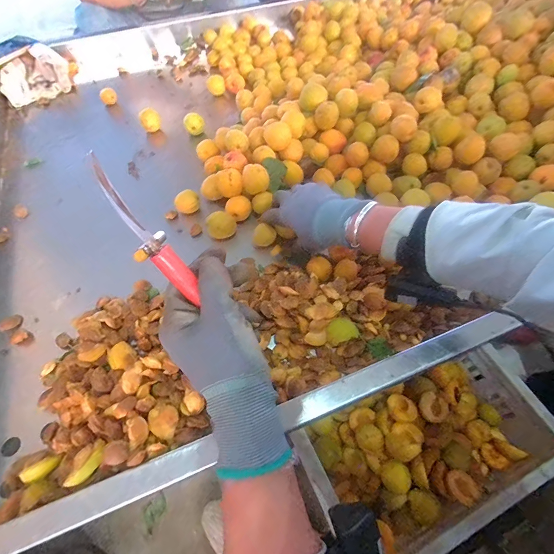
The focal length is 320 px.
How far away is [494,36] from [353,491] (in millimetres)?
866

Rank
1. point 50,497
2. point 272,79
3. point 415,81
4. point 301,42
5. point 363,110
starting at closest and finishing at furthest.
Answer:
point 50,497
point 363,110
point 415,81
point 272,79
point 301,42

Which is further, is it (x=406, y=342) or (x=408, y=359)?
(x=406, y=342)

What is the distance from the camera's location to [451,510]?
1.428ft

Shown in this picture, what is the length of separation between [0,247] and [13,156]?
23.6 cm

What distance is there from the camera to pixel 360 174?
1.805 ft

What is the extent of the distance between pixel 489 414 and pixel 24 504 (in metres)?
0.668

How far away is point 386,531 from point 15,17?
2.794m

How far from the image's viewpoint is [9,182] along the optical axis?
22.81 inches

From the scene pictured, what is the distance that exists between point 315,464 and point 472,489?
0.227 metres

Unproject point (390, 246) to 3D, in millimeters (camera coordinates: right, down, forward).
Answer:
(116, -31, 325)

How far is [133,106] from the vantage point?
2.374ft

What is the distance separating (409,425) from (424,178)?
41.1 centimetres

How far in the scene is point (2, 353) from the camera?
405 mm

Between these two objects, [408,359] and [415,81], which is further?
[415,81]

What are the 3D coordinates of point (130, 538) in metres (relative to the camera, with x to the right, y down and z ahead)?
(-0.281, 0.503, 0.607)

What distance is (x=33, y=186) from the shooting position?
1.914 feet

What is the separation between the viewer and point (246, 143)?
0.535m

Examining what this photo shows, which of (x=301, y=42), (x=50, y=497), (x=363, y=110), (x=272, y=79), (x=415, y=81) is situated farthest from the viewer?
(x=301, y=42)

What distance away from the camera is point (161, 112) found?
713 millimetres

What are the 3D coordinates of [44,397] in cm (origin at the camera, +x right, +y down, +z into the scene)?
(-26.9, 13.9, 36.6)

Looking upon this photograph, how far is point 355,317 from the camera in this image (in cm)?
39.9

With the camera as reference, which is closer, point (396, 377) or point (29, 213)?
point (396, 377)
